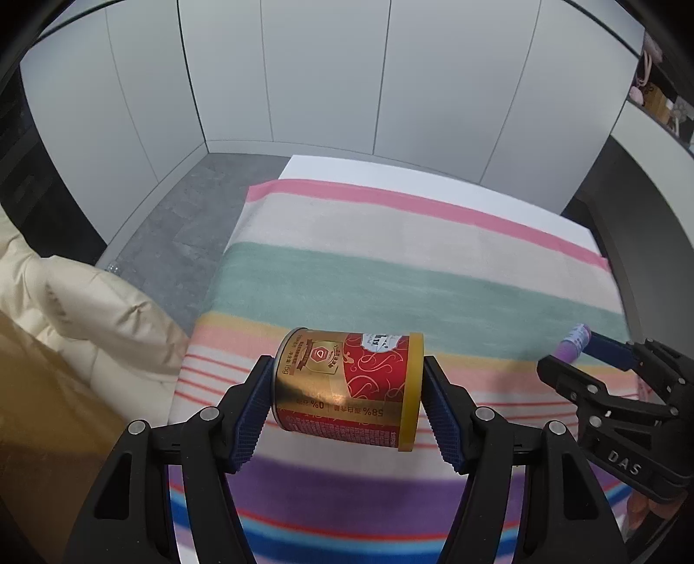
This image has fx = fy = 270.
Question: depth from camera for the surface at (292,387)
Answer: I'd say 101 mm.

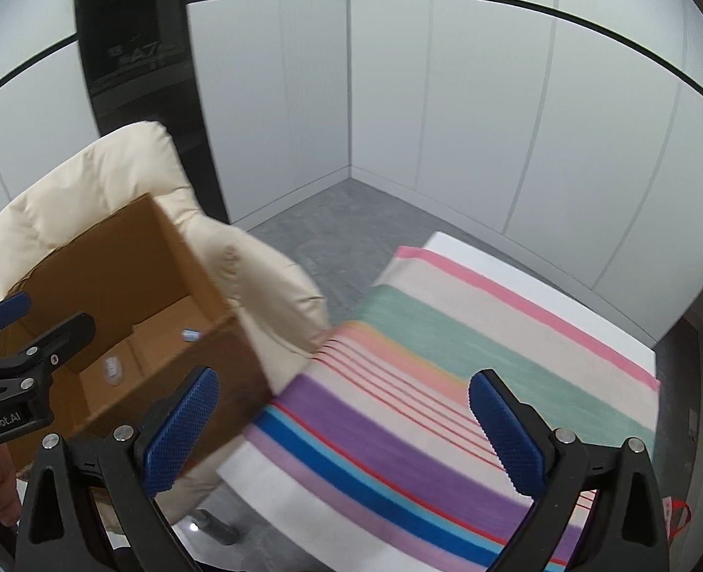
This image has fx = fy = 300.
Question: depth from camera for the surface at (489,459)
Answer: I'd say 286 mm.

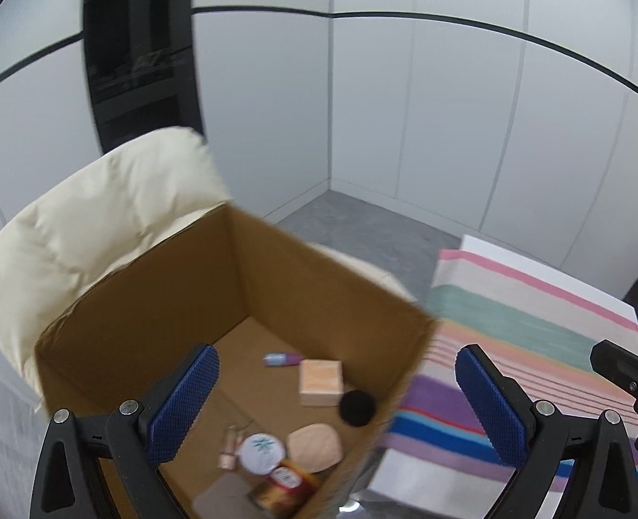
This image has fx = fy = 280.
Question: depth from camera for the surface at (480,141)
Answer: I'd say 981 mm.

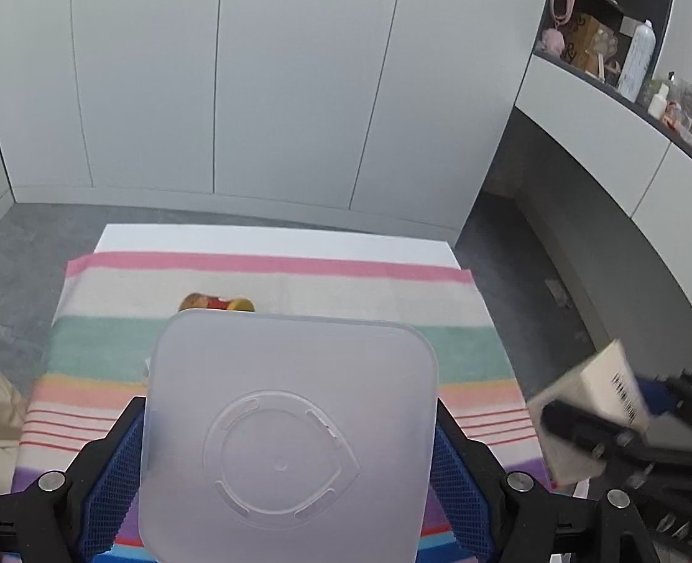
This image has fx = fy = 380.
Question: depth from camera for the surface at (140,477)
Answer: I'd say 87 mm.

